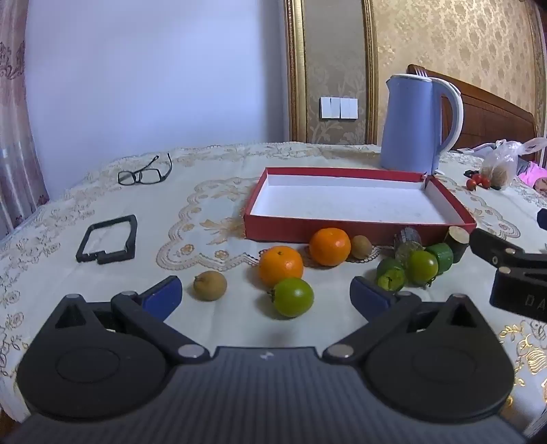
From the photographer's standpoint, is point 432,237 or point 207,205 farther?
point 207,205

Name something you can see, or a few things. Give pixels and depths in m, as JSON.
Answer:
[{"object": "round green fruit", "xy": [293, 297], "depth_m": 0.194}, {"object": "empty red cardboard tray", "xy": [359, 229], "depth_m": 0.273}]

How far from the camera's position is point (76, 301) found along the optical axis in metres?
0.074

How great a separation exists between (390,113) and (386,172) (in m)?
0.177

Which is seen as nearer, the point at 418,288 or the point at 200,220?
the point at 418,288

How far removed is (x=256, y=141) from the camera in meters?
1.055

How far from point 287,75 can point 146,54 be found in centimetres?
58.3

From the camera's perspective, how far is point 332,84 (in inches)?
35.82

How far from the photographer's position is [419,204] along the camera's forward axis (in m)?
0.373

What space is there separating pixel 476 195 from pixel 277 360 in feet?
1.889

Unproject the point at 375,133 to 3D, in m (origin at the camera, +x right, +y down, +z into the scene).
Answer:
(0.489, -0.368, 1.021)

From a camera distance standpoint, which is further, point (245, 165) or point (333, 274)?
point (245, 165)

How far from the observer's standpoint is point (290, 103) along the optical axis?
915mm

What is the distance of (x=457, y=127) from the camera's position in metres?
0.396

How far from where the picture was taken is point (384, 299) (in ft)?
0.312

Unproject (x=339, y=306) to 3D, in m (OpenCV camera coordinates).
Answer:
(0.066, 0.081, 0.211)

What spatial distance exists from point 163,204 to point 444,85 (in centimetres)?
60.5

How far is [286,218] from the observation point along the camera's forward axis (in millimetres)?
285
